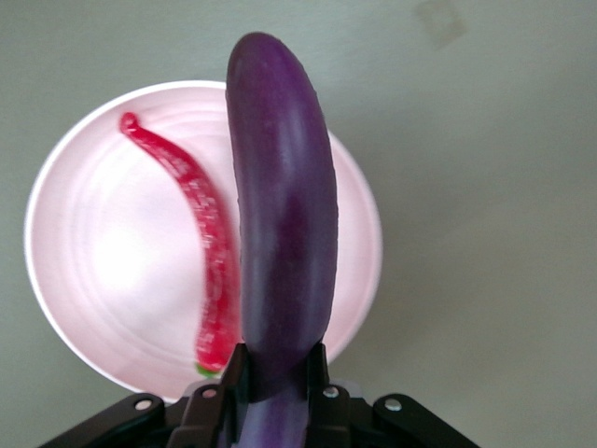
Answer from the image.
Comparing the eggplant located at column 281, row 216 with the chili located at column 218, row 250, the object at greater depth is the chili.
The pink plate located at column 93, row 252 sits 8.5 in from the camera.
The point at column 367, row 141 has a depth from the camera of 8.8 in.
